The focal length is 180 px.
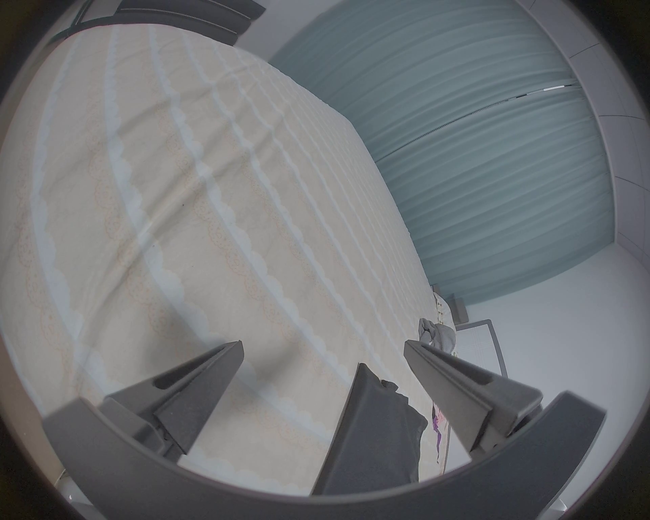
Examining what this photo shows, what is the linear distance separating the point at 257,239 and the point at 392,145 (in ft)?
4.946

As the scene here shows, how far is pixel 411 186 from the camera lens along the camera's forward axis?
130.1 cm

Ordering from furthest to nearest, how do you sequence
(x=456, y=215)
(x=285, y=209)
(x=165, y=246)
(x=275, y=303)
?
(x=456, y=215) → (x=285, y=209) → (x=275, y=303) → (x=165, y=246)

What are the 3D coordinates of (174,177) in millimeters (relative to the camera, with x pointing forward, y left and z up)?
(115, 130, 72)

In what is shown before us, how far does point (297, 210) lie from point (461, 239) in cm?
164.0

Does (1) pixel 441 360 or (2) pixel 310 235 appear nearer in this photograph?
(1) pixel 441 360

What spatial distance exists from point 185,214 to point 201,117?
0.447ft

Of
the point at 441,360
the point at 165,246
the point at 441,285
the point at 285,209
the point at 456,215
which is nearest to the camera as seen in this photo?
the point at 441,360

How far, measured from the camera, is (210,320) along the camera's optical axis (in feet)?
0.375

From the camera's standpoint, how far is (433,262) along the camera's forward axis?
1.506 metres

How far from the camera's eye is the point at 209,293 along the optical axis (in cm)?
12.0

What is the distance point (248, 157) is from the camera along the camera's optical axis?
19.1cm

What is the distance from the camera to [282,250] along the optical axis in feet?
0.638

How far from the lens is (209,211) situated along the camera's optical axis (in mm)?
138

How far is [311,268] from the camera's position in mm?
225

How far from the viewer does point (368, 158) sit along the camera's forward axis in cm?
95.3

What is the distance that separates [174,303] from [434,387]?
0.161 m

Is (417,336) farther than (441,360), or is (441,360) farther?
(417,336)

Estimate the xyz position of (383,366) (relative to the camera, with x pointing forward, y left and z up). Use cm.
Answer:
(29.2, -11.2, -20.0)

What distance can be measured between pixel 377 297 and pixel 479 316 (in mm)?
1731

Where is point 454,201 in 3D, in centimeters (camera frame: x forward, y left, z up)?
(120.0, -107.4, 48.5)

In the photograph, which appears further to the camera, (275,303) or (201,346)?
(275,303)

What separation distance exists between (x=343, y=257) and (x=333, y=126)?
601mm
